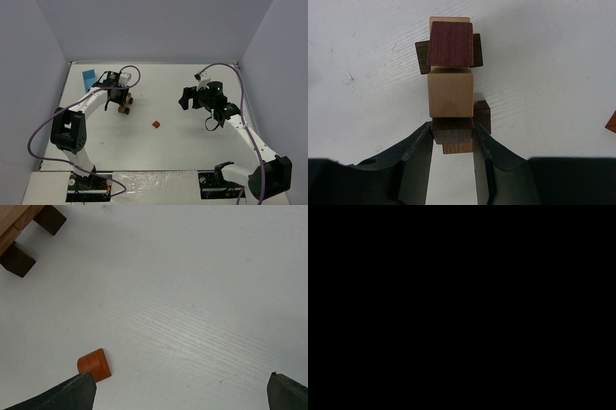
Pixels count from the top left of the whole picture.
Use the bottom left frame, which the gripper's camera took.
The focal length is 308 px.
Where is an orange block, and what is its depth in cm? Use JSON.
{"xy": [94, 364], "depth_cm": 35.1}
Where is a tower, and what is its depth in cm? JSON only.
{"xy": [9, 214], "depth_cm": 36.3}
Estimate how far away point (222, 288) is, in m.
0.35
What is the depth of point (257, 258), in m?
0.35
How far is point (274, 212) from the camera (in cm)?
35.1
